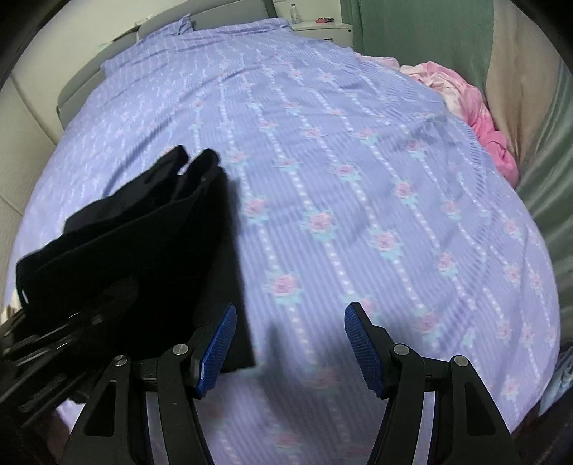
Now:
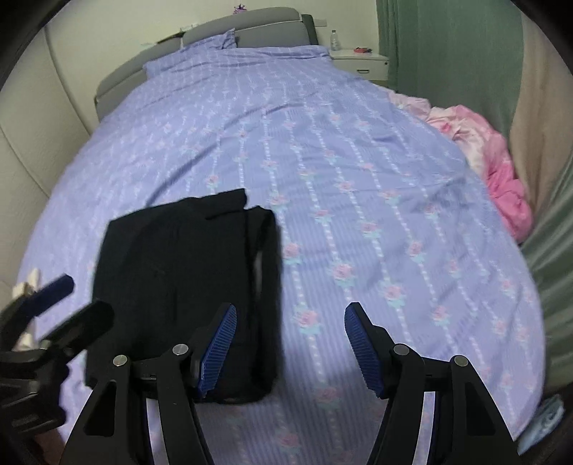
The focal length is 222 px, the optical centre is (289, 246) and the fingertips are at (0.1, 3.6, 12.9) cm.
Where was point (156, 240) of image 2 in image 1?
[111, 224]
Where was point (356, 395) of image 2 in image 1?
[356, 375]
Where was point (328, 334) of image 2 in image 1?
[312, 302]
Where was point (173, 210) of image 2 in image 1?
[126, 188]
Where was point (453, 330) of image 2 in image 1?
[464, 280]
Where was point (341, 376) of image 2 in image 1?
[335, 354]
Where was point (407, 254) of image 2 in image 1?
[395, 196]
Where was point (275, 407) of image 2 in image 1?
[261, 400]
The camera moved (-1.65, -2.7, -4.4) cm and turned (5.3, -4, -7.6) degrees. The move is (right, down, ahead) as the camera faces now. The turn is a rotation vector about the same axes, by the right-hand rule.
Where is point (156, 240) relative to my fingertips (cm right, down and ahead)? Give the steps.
Same point in image 1: (111, 224)
Lens distortion: too large to triangulate
Estimated depth ≈ 27.8 cm
Right of the camera ≈ -19.1 cm
Down from the camera ≈ -0.9 cm
From the fingertips = (right, down, depth) - fingertips = (-19.1, -0.9, 27.8) - (0.1, 3.6, 12.9) = (-19.2, -4.5, 14.9) cm
Would the fingertips close on that exact spot? no
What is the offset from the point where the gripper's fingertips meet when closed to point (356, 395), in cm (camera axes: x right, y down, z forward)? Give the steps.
Same point in image 1: (356, 375)
Lens distortion: too large to triangulate
Estimated depth ≈ 17.7 cm
Right of the camera ≈ 6.7 cm
Down from the camera ≈ 14.9 cm
From the fingertips = (right, down, depth) - fingertips = (6.7, 14.9, 17.7) - (0.1, 3.6, 12.9) = (6.6, 11.3, 4.8) cm
Would the fingertips close on that exact spot? no
